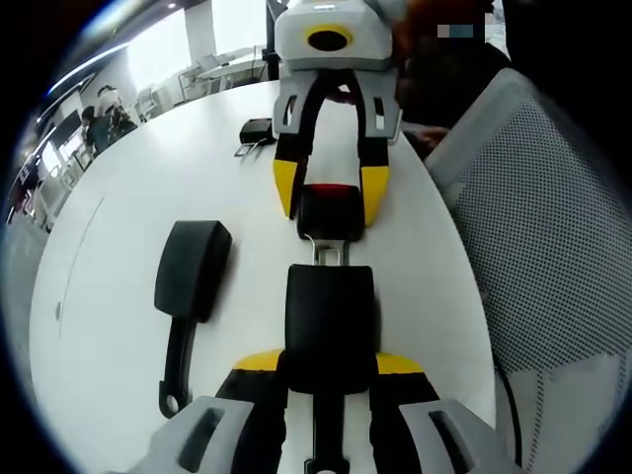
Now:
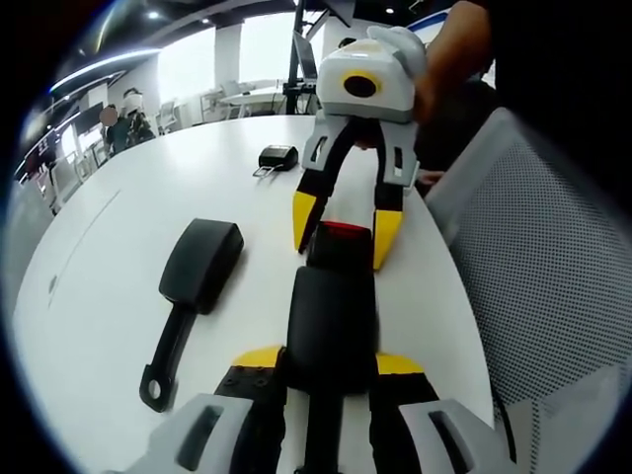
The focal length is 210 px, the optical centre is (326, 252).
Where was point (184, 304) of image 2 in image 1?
[181, 319]
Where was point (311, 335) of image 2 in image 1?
[310, 343]
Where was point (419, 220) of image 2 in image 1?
[419, 188]
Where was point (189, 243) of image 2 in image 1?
[175, 251]
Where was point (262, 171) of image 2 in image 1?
[244, 149]
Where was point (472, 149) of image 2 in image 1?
[475, 110]
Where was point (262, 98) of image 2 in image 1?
[241, 67]
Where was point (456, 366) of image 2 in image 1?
[461, 352]
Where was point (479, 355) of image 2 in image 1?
[484, 338]
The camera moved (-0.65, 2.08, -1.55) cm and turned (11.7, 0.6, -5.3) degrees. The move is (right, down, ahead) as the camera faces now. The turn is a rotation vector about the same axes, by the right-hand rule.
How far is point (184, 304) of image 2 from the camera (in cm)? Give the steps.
Match in image 1: (181, 319)
Lens distortion: too large to triangulate
Estimated depth ≈ 11.8 cm
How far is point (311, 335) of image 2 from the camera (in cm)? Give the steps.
Match in image 1: (310, 343)
Lens distortion: small
With the camera's turn undone = (310, 343) rotated by (-11.7, -0.6, 5.3) degrees = (294, 397)
Parallax in y = 397 - 335 = 62 px
Pixels from centre = 397 - 252 = 145 px
Depth = (focal length * move down - pixels from centre * move ahead) / parallax = (210 * 2.08 - 145 * (-1.55)) / 62 = (436.8 - (-224.75)) / 62 = 661.55 / 62 = 10.7 cm
